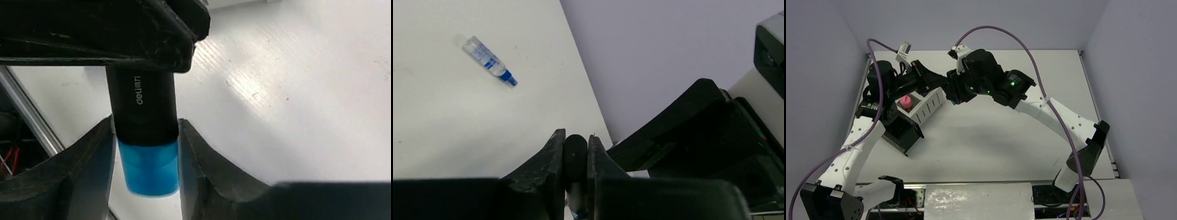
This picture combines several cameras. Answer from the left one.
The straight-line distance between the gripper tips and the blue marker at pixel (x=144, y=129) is 1.6 cm.
